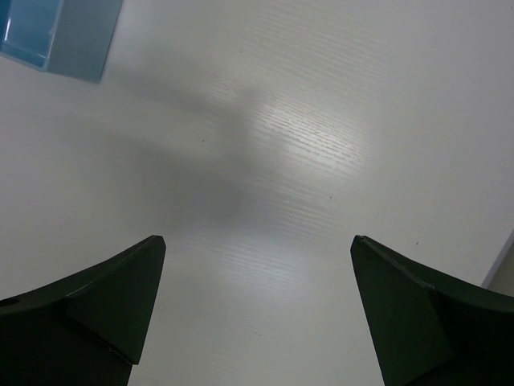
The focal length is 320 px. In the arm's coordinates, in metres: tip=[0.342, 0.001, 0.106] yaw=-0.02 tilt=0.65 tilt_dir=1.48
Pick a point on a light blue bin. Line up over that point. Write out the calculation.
Light blue bin: pixel (58, 36)
Where the gripper would land: (249, 192)
Offset right in the image ≈ -0.105 m
Offset up in the image ≈ 0.102 m
Image right, in the arm's axes = (cos(yaw), sin(yaw)) = (cos(-0.02), sin(-0.02)) = (1.000, -0.020)
Image up, in the arm's axes = (-sin(yaw), cos(yaw)) = (0.020, 1.000)
Move = offset right × image right + offset up × image up = -0.105 × (1.000, -0.020) + 0.102 × (0.020, 1.000) = (-0.103, 0.104) m
Target = tip + move = (0.342, 0.001) + (-0.103, 0.104) = (0.239, 0.105) m
Distance to move = √((-0.103)² + 0.104²) = 0.146 m
Lined up already (within 0.02 m)? 0.146 ≥ 0.02, so no
